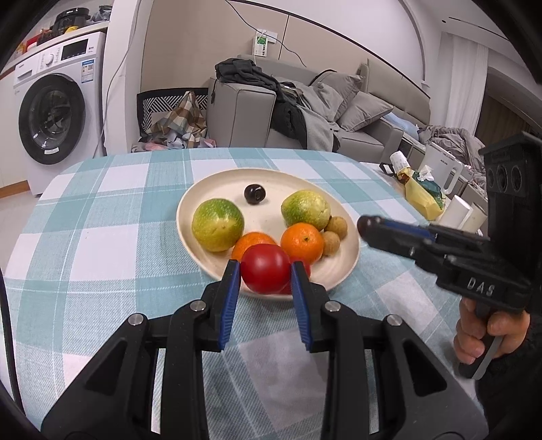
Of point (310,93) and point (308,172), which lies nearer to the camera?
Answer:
Point (308,172).
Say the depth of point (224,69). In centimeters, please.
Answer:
About 82.6 cm.
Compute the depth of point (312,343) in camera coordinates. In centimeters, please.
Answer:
About 6.6 cm.
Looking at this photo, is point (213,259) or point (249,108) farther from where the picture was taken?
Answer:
Point (249,108).
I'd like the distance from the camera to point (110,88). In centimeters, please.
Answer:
About 64.6 cm.
